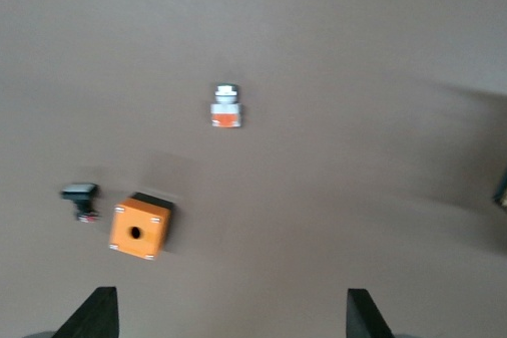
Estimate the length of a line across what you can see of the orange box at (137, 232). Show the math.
Physical size ≈ 9.8 cm
Edge pixels: (132, 254), (147, 195)
Size in the image = √((147 − 132)² + (254 − 195)²) = 61 px
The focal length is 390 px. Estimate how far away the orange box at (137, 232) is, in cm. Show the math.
Depth = focal length × physical size ÷ size in the image = 390 × 9.8 ÷ 61 = 62.7 cm
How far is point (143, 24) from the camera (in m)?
0.581
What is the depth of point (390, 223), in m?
0.610
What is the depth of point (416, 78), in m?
0.554
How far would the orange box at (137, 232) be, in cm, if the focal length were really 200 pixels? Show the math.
Depth = focal length × physical size ÷ size in the image = 200 × 9.8 ÷ 61 = 32.1 cm
